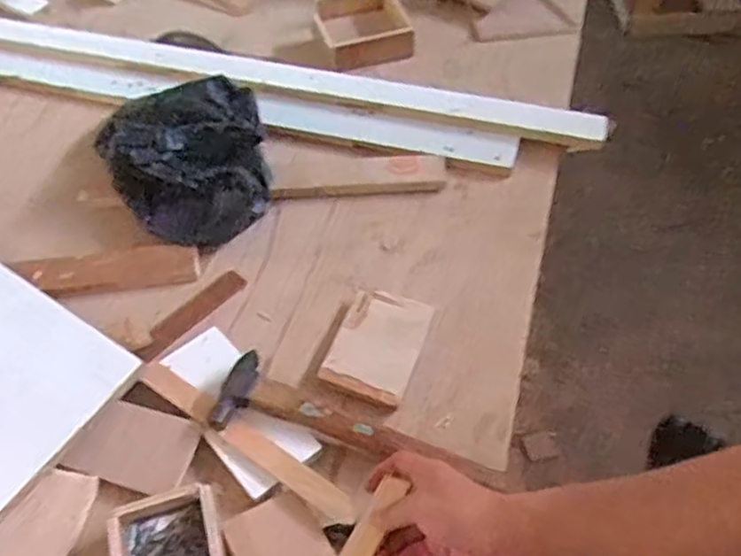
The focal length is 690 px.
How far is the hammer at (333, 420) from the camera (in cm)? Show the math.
Edges: (240, 356), (493, 485)
Real span across the view ≈ 29.1 cm
Span in the image = sqrt((493 - 240)^2 + (485 - 356)^2) = 284 px
Depth = focal length * real span / span in the image = 690 * 29.1 / 284 = 70.7 cm
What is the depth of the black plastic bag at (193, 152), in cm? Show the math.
Edges: (94, 138), (264, 138)
Real span across the view ≈ 22.7 cm
Span in the image = 264 - 94 = 170 px
Depth = focal length * real span / span in the image = 690 * 22.7 / 170 = 92.1 cm
